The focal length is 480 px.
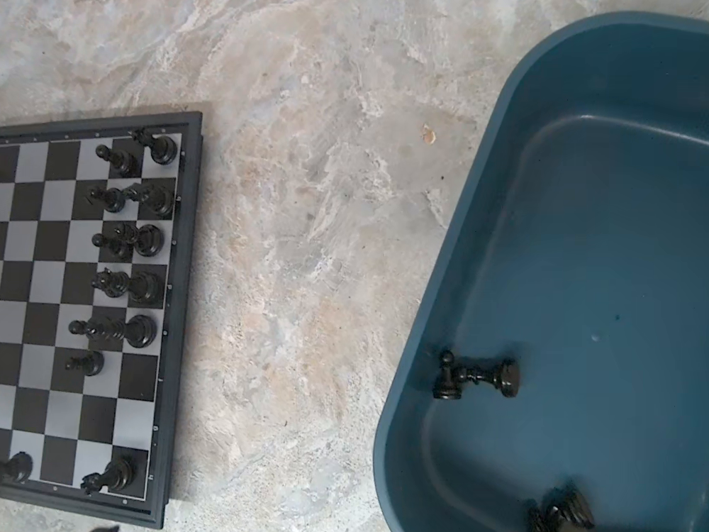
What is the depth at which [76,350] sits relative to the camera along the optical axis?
0.31 m

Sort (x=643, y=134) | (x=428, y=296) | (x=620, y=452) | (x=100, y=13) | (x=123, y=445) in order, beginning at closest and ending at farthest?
1. (x=428, y=296)
2. (x=620, y=452)
3. (x=643, y=134)
4. (x=123, y=445)
5. (x=100, y=13)

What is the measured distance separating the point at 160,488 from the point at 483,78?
0.30 m

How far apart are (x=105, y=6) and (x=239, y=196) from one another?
0.20 m

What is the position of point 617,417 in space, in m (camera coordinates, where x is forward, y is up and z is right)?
(0.248, -0.074, 0.135)

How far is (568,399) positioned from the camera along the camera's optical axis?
0.837ft

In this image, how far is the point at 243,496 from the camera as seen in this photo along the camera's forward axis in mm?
291

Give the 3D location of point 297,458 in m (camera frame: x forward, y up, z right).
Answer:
(0.287, -0.111, -0.036)

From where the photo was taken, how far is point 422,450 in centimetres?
26.4

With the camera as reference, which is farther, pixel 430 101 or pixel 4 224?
pixel 4 224

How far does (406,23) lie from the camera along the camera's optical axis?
0.31m

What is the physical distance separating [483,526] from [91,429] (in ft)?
0.81

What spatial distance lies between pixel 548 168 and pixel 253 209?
18.4 centimetres

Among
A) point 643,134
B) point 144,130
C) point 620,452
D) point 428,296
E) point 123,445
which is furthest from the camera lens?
point 144,130

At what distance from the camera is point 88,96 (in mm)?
369

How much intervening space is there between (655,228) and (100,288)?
32.9cm

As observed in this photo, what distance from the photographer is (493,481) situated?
257 mm

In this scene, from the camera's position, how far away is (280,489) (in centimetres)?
28.6

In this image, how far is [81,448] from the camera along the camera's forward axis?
0.30 metres

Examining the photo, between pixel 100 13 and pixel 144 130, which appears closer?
pixel 144 130

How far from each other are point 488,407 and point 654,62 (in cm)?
17.8

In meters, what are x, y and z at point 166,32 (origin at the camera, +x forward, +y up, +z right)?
(0.360, 0.164, -0.143)

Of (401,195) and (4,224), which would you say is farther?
(4,224)
